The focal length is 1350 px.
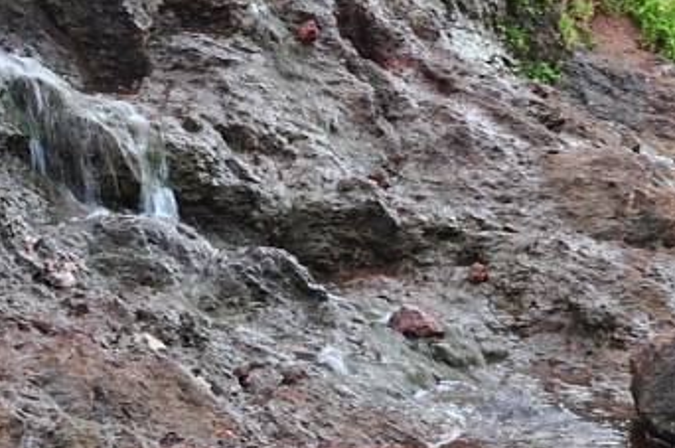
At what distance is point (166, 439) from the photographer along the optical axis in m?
4.97

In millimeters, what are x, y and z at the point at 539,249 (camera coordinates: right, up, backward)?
(1135, -142, -7766)

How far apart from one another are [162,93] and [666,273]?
3047mm

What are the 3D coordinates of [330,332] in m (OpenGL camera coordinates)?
(-0.04, -0.52, -6.48)

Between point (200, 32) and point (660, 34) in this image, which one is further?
point (660, 34)

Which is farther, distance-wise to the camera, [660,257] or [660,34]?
[660,34]

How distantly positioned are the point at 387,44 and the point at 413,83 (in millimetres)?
402

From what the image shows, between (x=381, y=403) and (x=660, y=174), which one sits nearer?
(x=381, y=403)

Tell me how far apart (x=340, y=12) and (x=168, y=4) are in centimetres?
160

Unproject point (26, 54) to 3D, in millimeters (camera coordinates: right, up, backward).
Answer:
(-1802, 985, -7675)

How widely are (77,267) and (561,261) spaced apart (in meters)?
2.94

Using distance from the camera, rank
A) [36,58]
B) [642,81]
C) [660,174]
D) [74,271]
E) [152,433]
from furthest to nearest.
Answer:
[642,81]
[660,174]
[36,58]
[74,271]
[152,433]

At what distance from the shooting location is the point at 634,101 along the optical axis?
12.3 m

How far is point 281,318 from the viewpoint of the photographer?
21.2ft

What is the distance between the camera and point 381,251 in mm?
7723

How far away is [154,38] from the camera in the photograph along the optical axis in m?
8.11

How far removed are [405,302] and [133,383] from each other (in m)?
2.45

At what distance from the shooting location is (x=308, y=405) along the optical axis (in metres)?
5.73

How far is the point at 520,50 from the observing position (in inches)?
468

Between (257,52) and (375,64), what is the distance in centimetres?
125

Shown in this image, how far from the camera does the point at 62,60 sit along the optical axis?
7.79 m

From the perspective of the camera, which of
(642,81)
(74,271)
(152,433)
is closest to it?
(152,433)

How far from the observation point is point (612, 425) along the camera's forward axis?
20.5 ft
